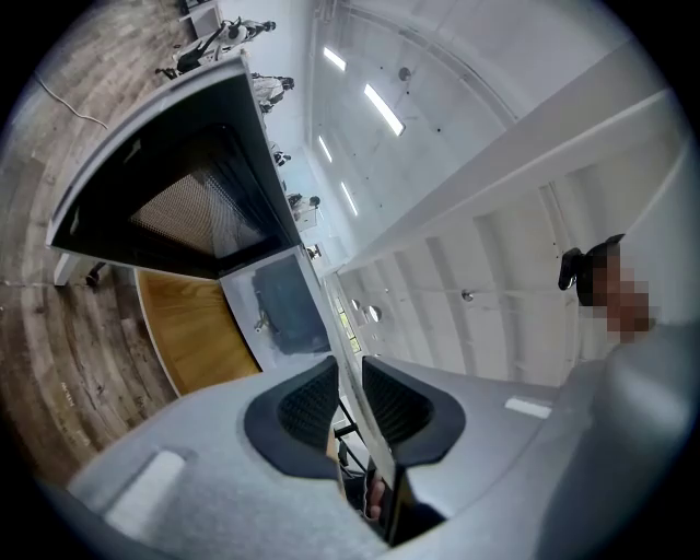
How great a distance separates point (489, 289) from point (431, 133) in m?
2.80

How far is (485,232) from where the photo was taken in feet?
6.79

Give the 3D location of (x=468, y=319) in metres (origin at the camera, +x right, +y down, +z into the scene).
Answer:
(2.472, 0.850, 2.939)

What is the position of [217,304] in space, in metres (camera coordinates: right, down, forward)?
(-0.314, 0.061, 0.328)

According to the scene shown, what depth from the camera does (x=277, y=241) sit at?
331 mm

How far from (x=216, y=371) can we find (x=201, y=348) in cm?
5.2

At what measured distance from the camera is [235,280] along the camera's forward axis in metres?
0.36

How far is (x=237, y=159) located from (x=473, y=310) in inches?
147.23

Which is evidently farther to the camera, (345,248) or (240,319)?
(345,248)

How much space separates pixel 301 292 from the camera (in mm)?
405

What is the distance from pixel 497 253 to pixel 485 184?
72.07 inches

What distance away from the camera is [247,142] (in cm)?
9.6

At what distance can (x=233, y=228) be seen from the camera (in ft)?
0.71

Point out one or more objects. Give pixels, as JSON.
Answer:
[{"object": "door", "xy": [181, 181]}]

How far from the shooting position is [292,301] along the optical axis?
40.4 centimetres

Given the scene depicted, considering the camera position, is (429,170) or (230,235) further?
(429,170)

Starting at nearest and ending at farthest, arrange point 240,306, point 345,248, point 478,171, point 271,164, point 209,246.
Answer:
point 271,164, point 209,246, point 240,306, point 478,171, point 345,248

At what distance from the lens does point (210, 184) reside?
0.388 feet
